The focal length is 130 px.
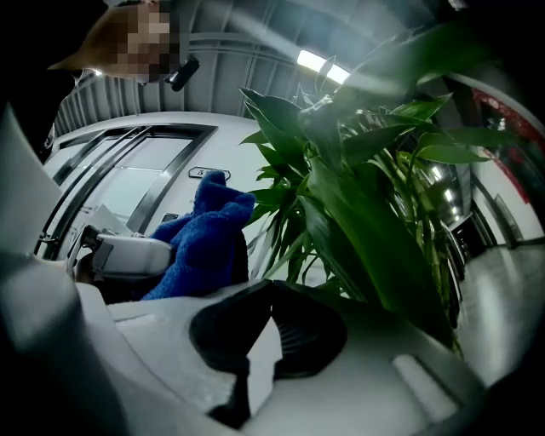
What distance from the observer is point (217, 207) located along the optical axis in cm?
7.4

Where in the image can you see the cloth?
(205, 239)

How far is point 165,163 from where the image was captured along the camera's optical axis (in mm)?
765

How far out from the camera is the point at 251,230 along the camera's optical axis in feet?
1.928

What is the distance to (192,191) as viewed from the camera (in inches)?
24.60

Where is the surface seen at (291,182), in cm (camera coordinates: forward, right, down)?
(37.7, 5.5, -10.4)

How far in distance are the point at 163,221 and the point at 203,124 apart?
4.268ft

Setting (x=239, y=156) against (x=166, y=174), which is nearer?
(x=166, y=174)

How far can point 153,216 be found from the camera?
47.8cm

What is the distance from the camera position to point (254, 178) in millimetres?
815

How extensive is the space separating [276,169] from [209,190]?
0.320 meters

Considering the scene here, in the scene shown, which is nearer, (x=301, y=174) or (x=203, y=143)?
(x=301, y=174)

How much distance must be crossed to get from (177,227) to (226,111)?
229.7 centimetres

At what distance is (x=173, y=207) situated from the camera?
53.8 centimetres

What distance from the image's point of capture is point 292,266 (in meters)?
0.405

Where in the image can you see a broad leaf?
(366, 239)

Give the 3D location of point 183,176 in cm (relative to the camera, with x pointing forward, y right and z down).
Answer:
(66.6, -54.5, -24.5)

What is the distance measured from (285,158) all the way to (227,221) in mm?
274
